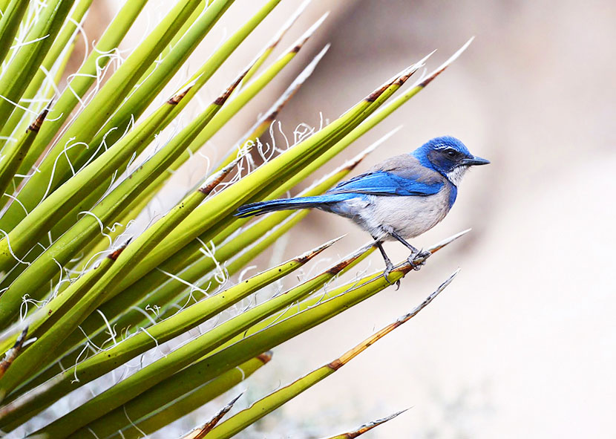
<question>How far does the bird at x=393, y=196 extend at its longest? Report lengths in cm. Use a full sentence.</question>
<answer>The object referred to as the bird at x=393, y=196 is roughly 27.0 centimetres long.</answer>
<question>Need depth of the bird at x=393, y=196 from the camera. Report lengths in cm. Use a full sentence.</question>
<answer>The camera sees the bird at x=393, y=196 at a depth of 92.3 centimetres.</answer>
